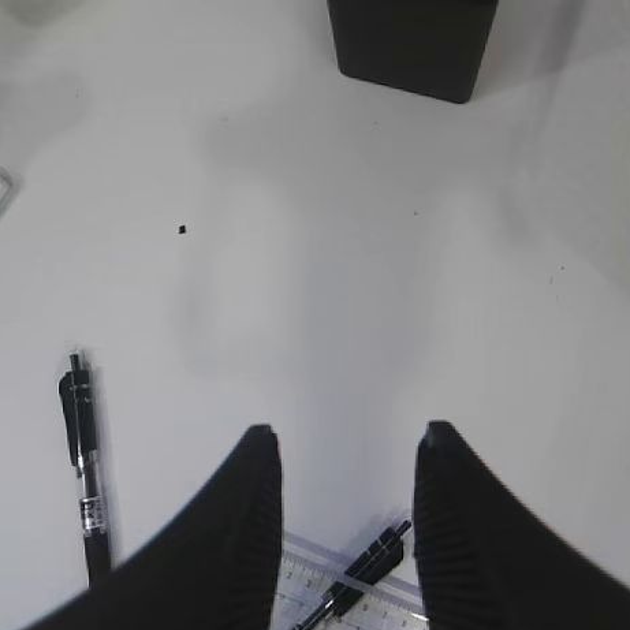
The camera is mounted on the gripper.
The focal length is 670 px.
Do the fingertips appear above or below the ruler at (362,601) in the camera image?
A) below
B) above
B)

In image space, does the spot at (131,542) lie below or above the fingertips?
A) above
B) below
B)

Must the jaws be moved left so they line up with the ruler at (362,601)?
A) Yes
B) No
B)

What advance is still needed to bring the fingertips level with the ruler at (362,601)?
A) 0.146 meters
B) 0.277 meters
A)

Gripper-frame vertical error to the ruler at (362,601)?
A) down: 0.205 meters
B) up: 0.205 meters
A)

